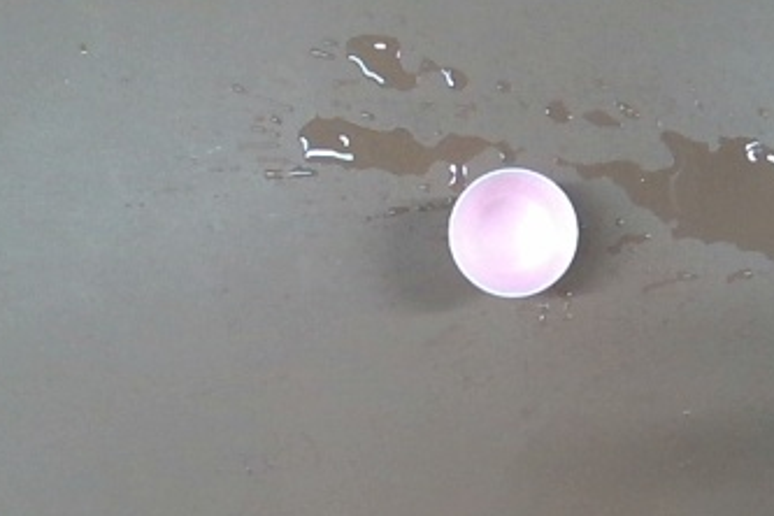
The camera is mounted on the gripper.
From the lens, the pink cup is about 22.5in away.
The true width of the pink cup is 3.1in.
